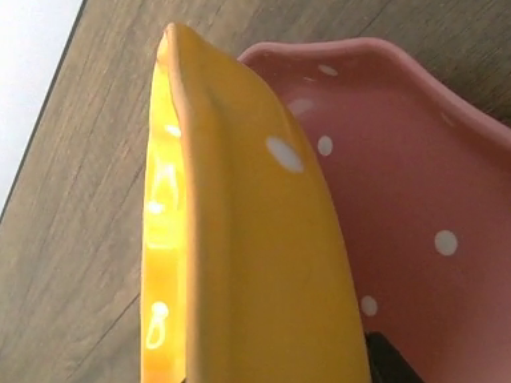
Compute the distance from the fingertips to the yellow plate at pixel (x=249, y=305). Answer in mm. 32 mm
How far ahead along the tool axis is the pink plate at pixel (x=474, y=274) from the TCP, in mm? 34 mm
what's the side-to-side gap from the fingers to the pink plate at pixel (x=474, y=274)
Answer in mm. 43 mm to the right
